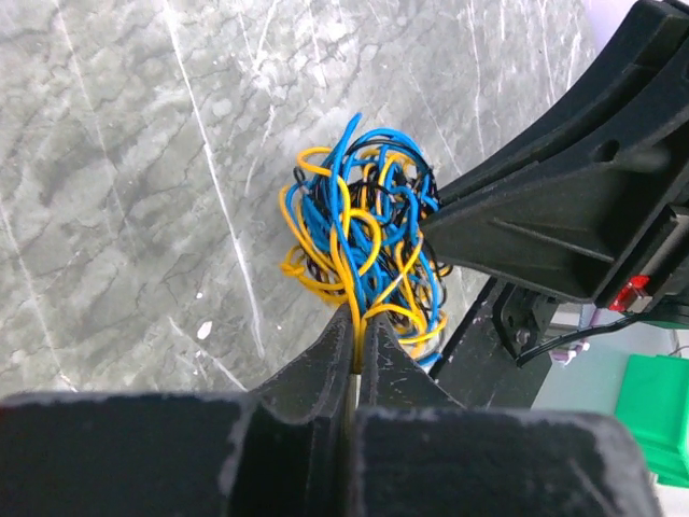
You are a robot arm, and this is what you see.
please estimate depth for the spot at <509, 335>
~36.0 centimeters
How far is the spot at <572, 105> away from the spot at <663, 114>?
~3.7 centimeters
closer one? the spot at <157, 54> / the spot at <572, 105>
the spot at <572, 105>
What's the camera depth reading for the spot at <663, 114>?
~13.1 centimeters
